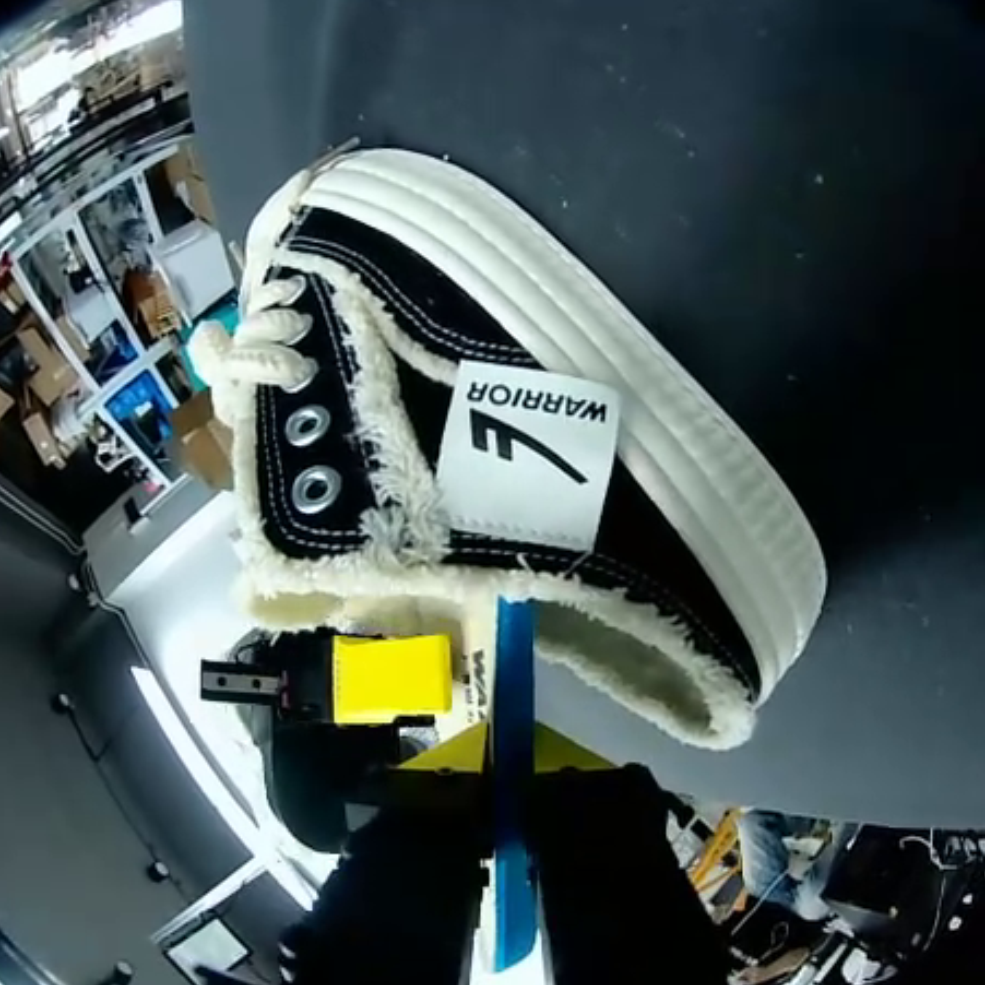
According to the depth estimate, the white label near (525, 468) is 0.085 meters from the camera.
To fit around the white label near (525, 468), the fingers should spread 0.033 meters.
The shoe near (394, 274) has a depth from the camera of 0.102 meters.
